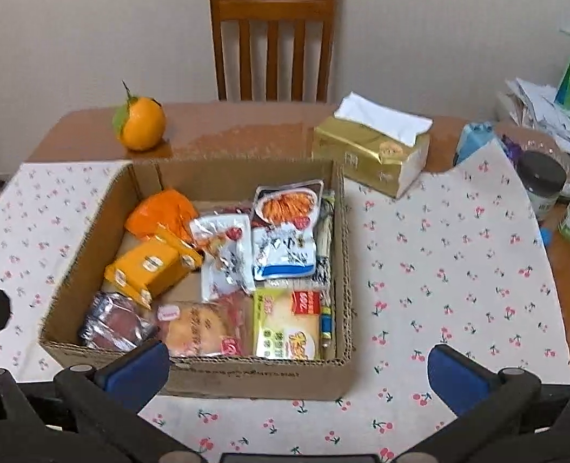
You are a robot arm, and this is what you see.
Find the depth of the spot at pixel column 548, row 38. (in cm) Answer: 105.1
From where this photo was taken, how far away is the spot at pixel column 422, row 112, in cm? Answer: 135.9
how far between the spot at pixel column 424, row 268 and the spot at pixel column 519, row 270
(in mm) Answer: 123
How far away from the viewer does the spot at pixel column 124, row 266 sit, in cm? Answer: 37.4
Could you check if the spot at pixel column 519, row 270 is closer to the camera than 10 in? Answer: no
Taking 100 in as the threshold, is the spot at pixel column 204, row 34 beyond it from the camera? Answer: no
